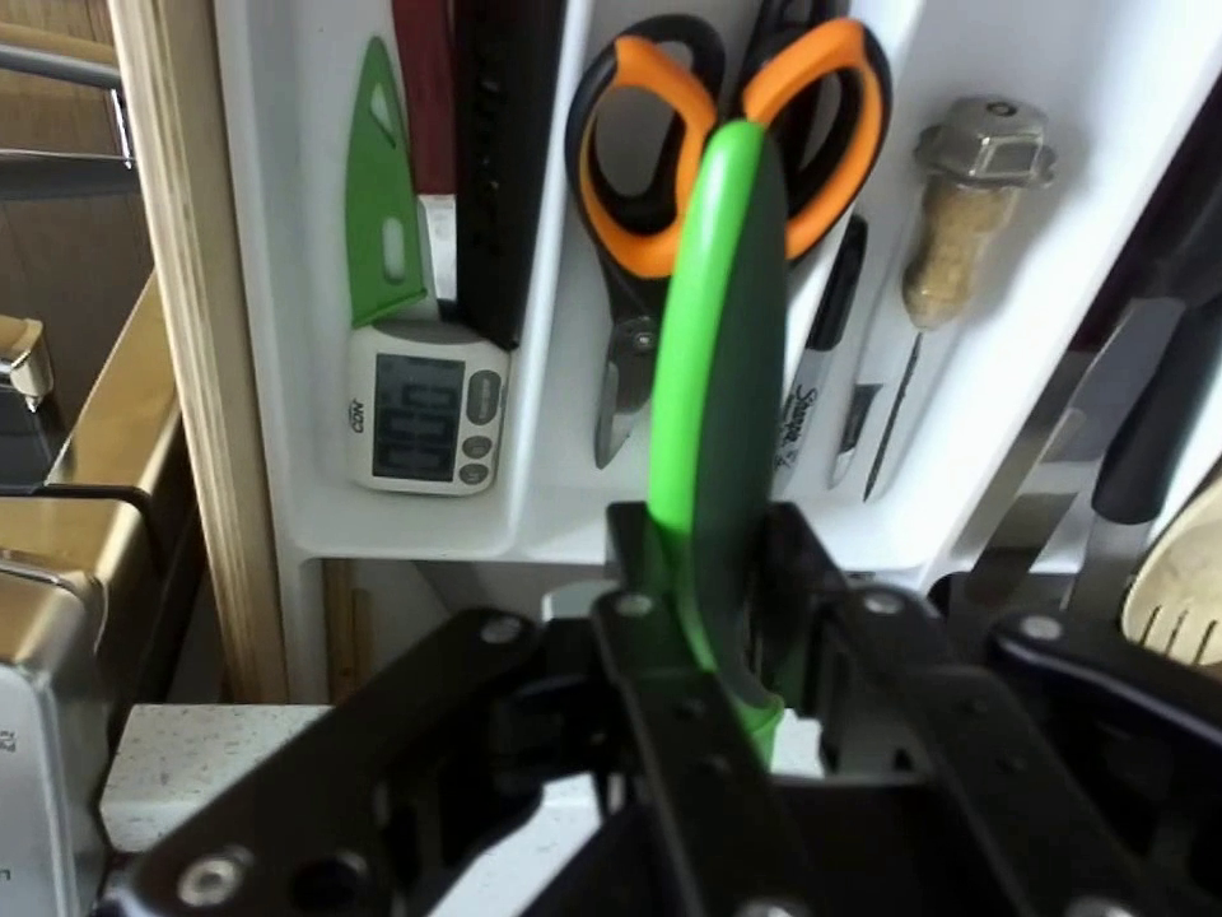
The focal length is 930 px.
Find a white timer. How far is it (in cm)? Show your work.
Location: (425, 367)
Edges: (348, 402), (503, 412)
Size in the image = sqrt((503 - 348)**2 + (412 - 402)**2) = 155 px
Actual size ~ 6.0 cm
Distance = focal length * actual size / size in the image = 930 * 6.0 / 155 = 36.0 cm
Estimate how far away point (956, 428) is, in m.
0.376
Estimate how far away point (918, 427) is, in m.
0.394
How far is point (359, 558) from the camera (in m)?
0.382
